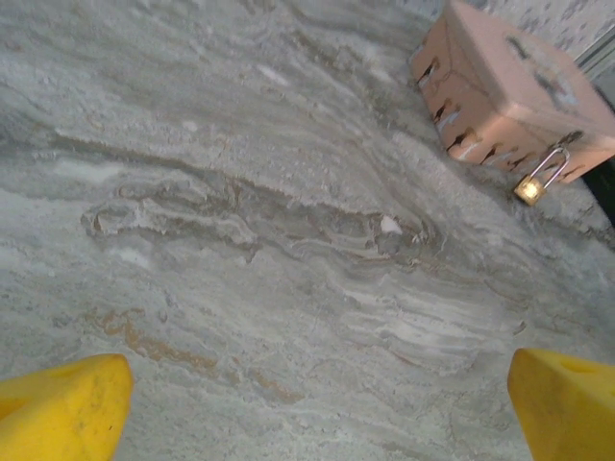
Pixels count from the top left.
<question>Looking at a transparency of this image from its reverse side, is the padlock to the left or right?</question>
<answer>Left</answer>
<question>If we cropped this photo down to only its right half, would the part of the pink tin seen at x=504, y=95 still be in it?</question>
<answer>Yes</answer>
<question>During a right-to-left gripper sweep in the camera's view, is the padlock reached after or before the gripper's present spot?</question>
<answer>Before</answer>
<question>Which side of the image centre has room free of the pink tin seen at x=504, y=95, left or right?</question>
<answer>Left</answer>
